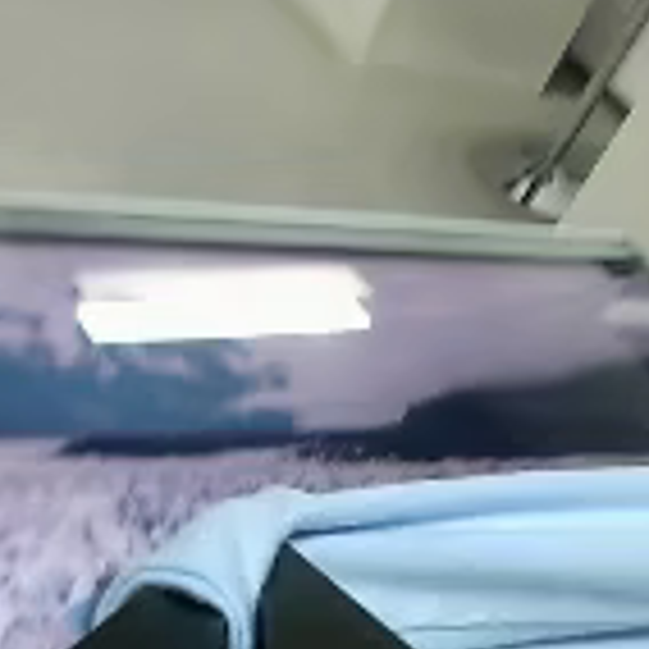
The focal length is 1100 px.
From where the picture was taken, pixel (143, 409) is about 0.864 meters away.
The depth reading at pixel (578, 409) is 1.099 meters.
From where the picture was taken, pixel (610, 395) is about 1.140 meters away.
